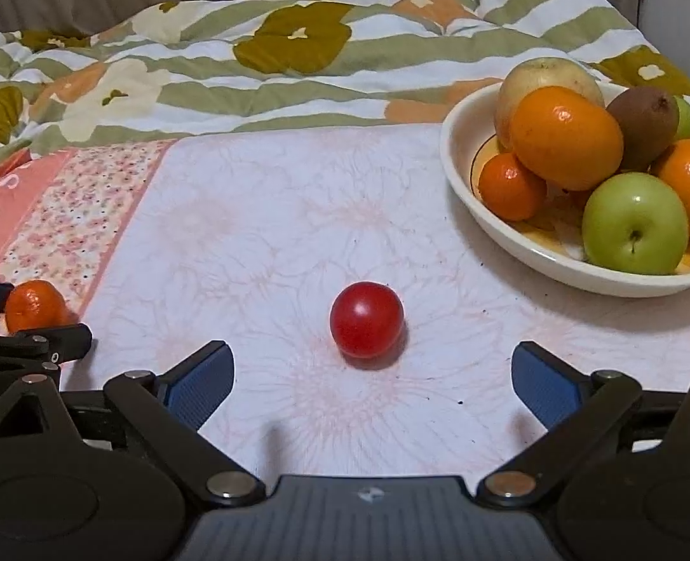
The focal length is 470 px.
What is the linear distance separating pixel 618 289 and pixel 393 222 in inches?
5.09

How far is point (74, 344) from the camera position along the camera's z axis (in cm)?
20.8

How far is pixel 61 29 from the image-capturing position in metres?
1.222

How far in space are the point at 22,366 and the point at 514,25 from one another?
42.50 inches

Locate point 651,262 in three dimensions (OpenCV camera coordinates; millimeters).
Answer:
(135, -5, 178)

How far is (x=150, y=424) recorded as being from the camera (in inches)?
2.97

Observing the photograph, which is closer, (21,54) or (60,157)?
(60,157)

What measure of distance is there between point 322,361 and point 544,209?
149 millimetres

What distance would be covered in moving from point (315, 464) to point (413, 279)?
10.5 cm

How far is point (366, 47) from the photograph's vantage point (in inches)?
30.40

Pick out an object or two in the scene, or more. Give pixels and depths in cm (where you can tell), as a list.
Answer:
- small red fruit (367, 319): 19.8 cm
- cream bowl (521, 232)
- striped floral quilt (299, 54): 83.3 cm

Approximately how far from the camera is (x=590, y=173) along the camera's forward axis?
0.647 ft

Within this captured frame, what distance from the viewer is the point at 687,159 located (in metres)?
0.199

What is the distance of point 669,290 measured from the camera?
18.1 centimetres

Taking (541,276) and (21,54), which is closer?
(541,276)

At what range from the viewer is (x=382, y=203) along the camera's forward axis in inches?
10.91

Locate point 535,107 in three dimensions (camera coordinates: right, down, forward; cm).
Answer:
(9.2, -8.2, 20.4)

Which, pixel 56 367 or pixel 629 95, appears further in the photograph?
pixel 629 95
